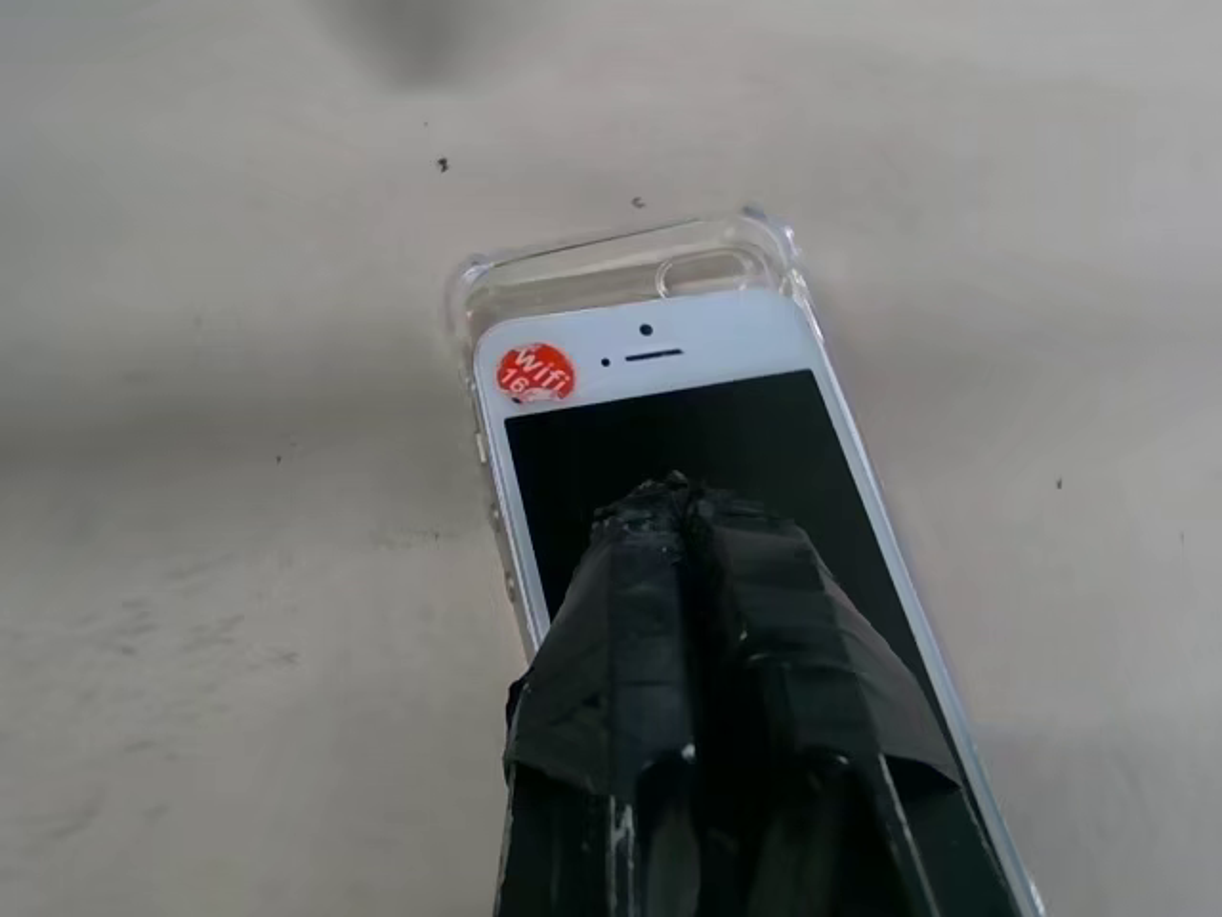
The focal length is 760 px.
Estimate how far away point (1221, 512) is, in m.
0.131
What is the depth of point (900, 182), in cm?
14.7
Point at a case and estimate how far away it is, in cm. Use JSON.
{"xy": [745, 249], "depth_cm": 13.9}
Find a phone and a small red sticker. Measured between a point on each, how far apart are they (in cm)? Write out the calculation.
Phone: at (711, 386), depth ≈ 12.4 cm
Small red sticker: at (537, 371), depth ≈ 12.0 cm
Difference in the image plane ≈ 2.8 cm
Depth difference = 12.4 - 12.0 = 0.4 cm
Distance = √(difference in the image plane² + depth difference²) = √(2.8² + 0.4²) = 2.8 cm
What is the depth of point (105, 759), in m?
0.101
